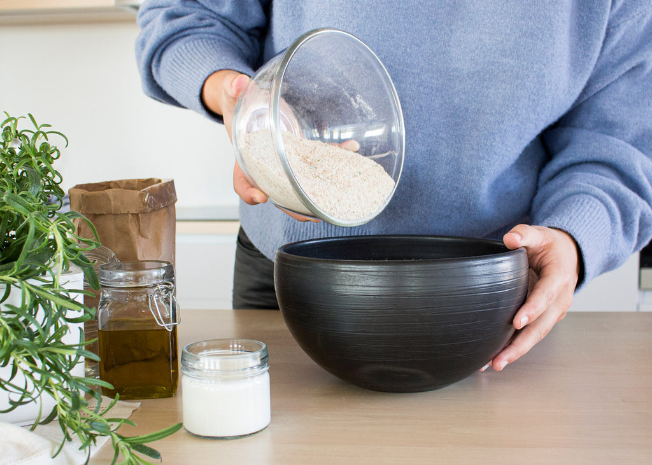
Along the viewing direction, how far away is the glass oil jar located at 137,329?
87.7 cm
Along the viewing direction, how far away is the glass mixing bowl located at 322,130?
106.2 cm
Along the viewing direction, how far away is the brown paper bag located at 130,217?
98.9 cm
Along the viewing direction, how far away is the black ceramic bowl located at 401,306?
84.2 cm
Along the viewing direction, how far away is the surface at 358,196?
100.1 cm
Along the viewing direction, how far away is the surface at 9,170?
78.6 cm
